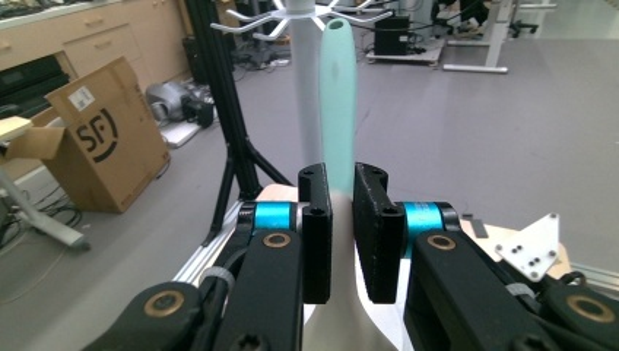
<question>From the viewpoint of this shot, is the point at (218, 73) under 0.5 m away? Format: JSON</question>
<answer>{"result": false}</answer>
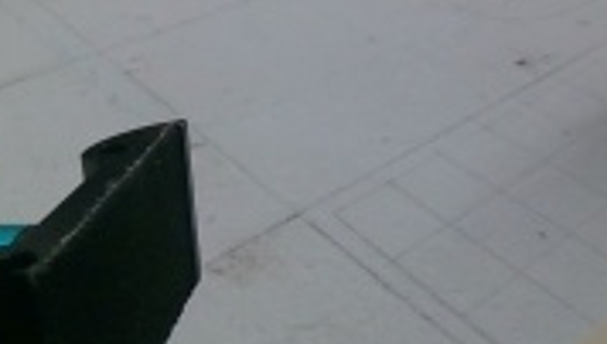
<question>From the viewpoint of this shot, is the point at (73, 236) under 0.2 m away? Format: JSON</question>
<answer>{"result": true}</answer>
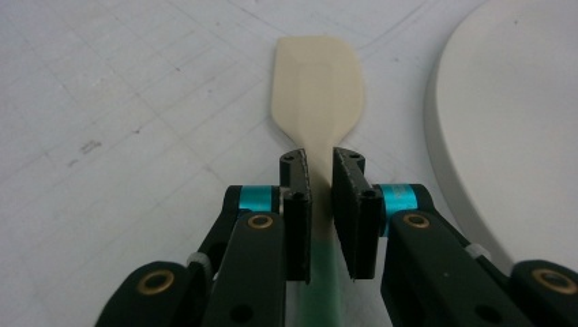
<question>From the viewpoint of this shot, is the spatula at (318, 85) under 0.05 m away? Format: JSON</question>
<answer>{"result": false}</answer>
